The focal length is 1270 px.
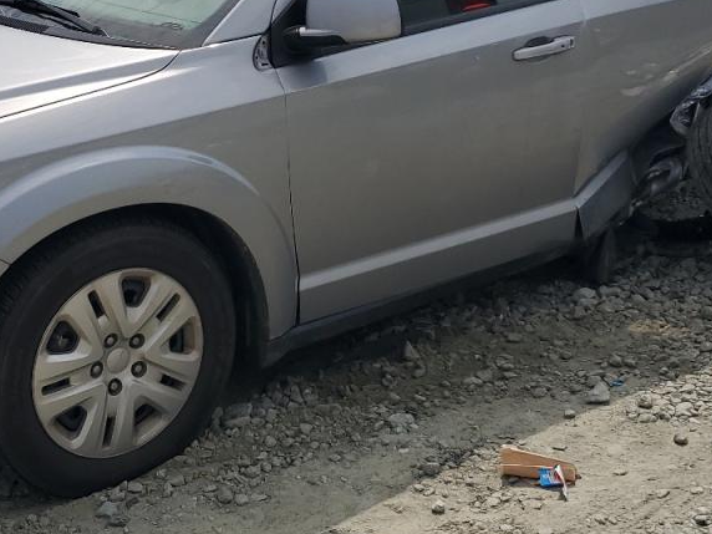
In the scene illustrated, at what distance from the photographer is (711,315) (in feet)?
15.6

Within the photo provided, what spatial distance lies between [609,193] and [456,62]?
3.12 feet

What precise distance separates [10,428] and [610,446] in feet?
5.80

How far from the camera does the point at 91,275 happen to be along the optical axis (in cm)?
333

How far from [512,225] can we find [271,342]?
1028 millimetres

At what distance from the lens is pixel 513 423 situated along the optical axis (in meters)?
4.05

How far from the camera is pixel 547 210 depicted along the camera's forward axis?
4.52 metres

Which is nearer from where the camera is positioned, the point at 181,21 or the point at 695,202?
the point at 181,21

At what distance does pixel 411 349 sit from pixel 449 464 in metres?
0.79

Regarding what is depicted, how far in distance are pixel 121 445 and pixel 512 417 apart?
49.7 inches

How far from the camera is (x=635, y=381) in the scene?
432 cm

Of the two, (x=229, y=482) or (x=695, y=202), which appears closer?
(x=229, y=482)

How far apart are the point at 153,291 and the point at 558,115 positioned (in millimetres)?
1661

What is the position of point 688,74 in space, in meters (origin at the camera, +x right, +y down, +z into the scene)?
(1.25, -0.73, 4.86)

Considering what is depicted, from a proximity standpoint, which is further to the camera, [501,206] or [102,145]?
[501,206]

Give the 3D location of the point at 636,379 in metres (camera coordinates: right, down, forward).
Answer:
(0.92, 0.37, 4.33)

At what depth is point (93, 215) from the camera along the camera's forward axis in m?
3.36

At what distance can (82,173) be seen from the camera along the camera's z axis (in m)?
3.27

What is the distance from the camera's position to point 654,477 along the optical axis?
3.71 metres

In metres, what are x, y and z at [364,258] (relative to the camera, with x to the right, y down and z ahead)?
(0.02, -0.03, 4.03)

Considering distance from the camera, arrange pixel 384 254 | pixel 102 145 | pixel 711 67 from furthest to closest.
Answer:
1. pixel 711 67
2. pixel 384 254
3. pixel 102 145

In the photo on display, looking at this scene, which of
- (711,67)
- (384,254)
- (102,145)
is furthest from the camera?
(711,67)

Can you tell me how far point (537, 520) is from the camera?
349 cm
